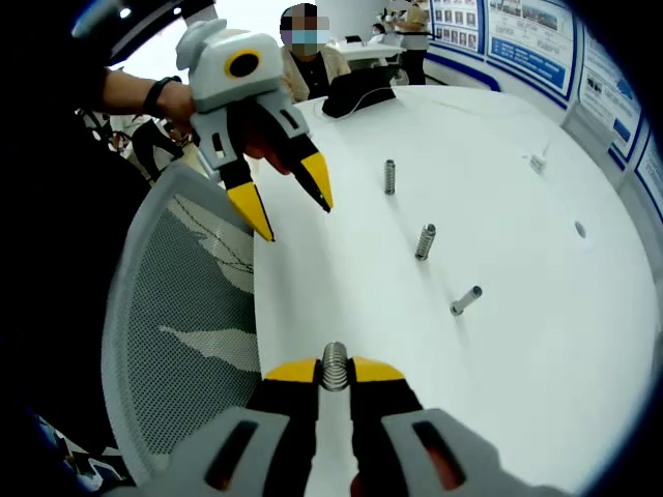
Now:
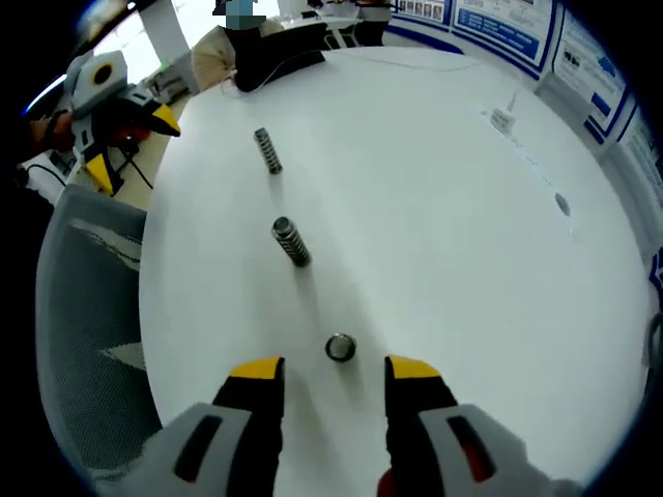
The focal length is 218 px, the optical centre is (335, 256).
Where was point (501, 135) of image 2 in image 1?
[538, 176]
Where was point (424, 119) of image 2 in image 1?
[484, 163]
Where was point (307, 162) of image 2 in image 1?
[411, 189]
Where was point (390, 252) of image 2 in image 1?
[474, 256]
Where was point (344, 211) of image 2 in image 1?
[444, 228]
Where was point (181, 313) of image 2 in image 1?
[314, 293]
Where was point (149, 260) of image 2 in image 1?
[266, 248]
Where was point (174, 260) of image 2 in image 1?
[302, 250]
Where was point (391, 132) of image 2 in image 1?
[464, 172]
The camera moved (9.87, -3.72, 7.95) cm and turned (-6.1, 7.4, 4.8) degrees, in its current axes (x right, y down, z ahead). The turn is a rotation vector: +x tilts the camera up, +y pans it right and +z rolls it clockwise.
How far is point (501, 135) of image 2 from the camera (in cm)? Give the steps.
Same point in image 1: (538, 176)
Lens distortion: too large to triangulate
Estimated depth ≈ 24.3 cm
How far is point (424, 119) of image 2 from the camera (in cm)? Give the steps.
Same point in image 1: (484, 163)
Lens distortion: too large to triangulate
Estimated depth ≈ 25.5 cm
